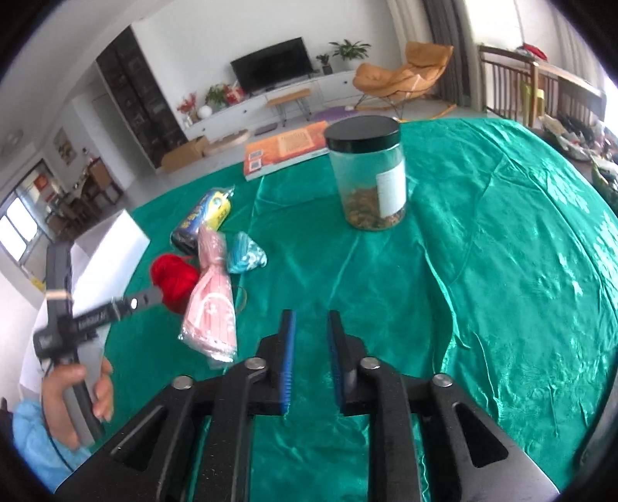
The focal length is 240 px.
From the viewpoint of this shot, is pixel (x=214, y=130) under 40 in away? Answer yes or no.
No
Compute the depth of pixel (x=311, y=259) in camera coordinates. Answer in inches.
Around 10.9 in
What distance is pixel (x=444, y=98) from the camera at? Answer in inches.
Around 69.9 in
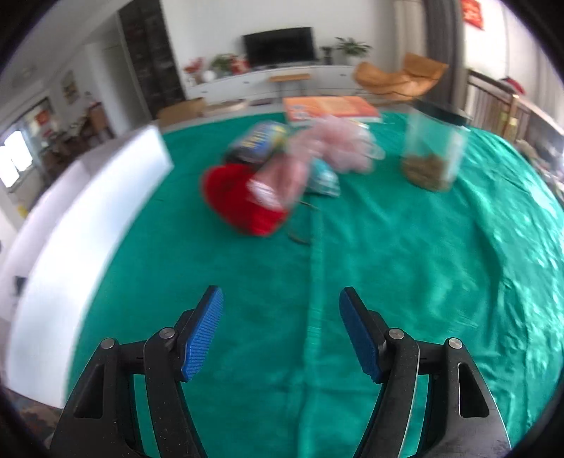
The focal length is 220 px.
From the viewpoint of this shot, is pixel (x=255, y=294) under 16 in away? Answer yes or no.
Yes
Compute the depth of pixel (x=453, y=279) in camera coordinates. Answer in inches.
Around 6.1 in
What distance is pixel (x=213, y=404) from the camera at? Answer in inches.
Around 4.7 in
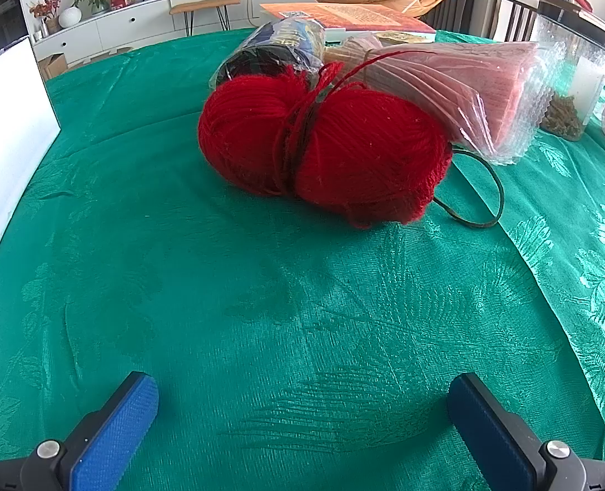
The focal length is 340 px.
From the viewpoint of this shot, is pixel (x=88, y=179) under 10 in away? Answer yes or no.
Yes
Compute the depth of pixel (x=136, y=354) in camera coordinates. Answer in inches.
Around 4.5 in
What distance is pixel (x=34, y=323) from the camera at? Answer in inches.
Around 4.7 in
